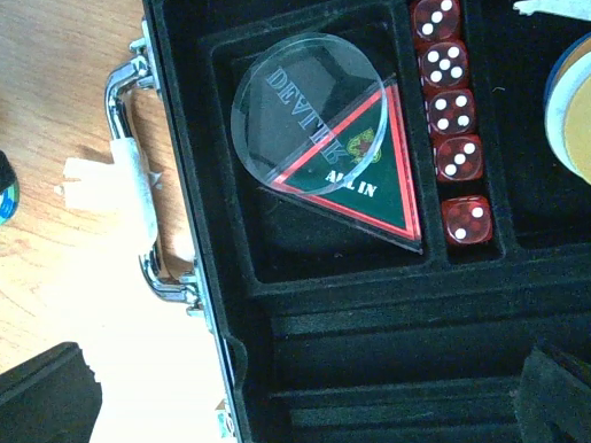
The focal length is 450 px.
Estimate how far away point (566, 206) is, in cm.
16.7
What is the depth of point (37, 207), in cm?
22.5
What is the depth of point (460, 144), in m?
0.158
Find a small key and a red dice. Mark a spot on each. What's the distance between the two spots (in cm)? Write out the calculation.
Small key: pixel (573, 1), depth ≈ 15.6 cm
Red dice: pixel (466, 216), depth ≈ 16.1 cm
Gap across the image ≈ 8.4 cm
Depth gap = 16.1 - 15.6 = 0.5 cm
Distance = sqrt(gap across the image^2 + depth gap^2) = sqrt(8.4^2 + 0.5^2) = 8.4 cm
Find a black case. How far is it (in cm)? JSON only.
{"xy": [374, 356], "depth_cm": 18.7}
